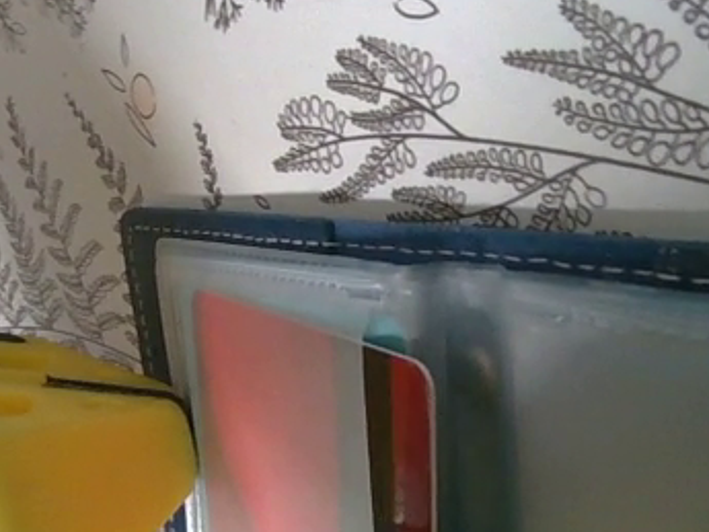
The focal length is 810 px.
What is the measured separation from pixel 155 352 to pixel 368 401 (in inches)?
2.33

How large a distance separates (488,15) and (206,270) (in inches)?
2.45

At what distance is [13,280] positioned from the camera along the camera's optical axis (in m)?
0.196

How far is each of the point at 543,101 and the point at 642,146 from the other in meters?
0.011

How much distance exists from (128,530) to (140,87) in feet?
0.231

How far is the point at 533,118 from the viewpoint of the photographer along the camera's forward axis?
81 mm

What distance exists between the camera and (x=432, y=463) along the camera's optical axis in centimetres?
8.8

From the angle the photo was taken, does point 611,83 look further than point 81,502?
No

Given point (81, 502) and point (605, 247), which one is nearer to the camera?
point (605, 247)

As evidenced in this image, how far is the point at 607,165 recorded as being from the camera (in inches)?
2.99

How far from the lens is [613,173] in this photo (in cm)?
7.6

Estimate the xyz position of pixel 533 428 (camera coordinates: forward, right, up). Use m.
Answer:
(0.085, 0.019, -0.017)

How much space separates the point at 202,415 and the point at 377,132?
61 mm

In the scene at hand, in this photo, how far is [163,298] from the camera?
13.7 cm

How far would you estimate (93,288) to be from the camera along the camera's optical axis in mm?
164

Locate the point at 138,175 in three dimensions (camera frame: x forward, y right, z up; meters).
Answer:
(0.141, -0.037, 0.016)

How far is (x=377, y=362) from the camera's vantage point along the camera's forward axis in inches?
3.78

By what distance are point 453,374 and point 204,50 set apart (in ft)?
0.201

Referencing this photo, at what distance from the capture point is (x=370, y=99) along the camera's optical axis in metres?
0.097

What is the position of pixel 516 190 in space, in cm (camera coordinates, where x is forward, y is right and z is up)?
(8.4, 1.7, 0.8)

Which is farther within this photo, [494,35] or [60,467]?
[60,467]
